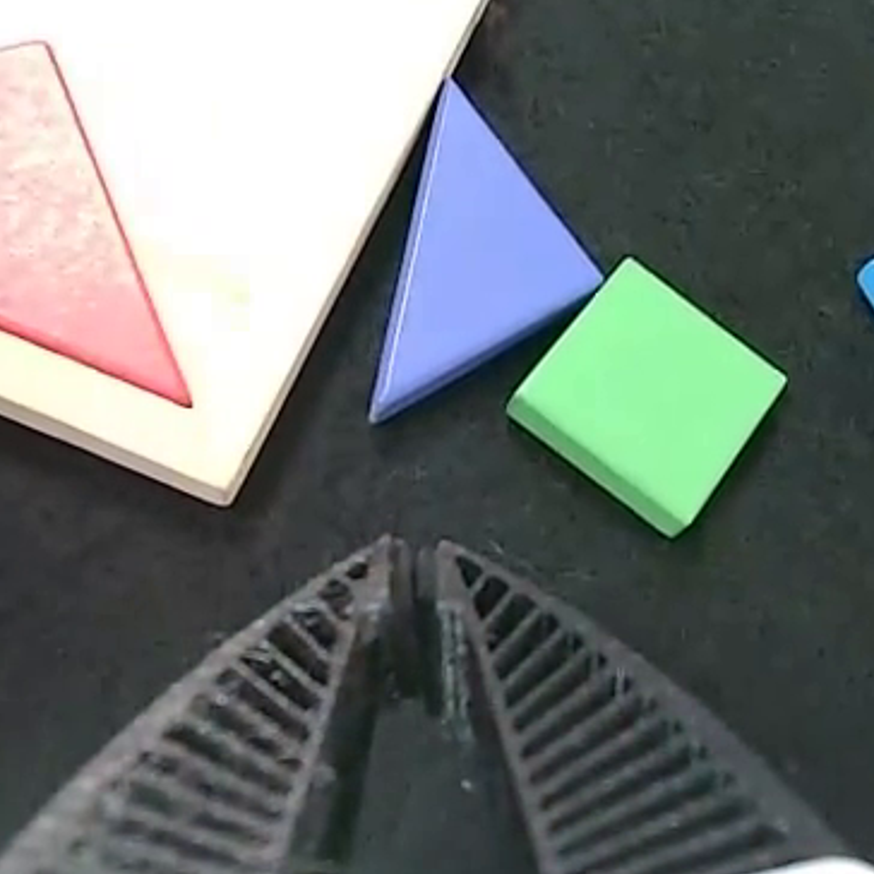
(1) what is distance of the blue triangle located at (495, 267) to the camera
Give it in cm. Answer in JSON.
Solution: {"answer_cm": 18.4}
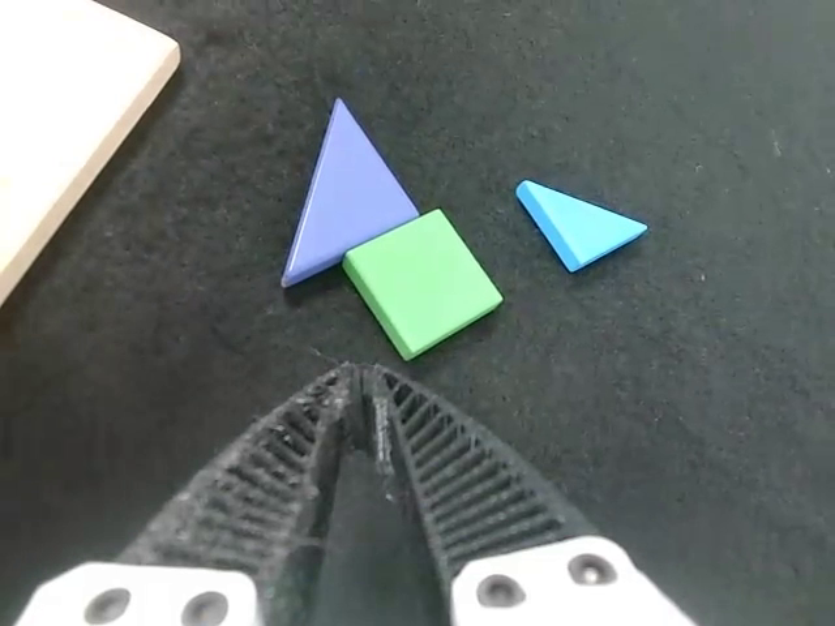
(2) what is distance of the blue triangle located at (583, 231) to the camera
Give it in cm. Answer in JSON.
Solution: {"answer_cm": 19.8}
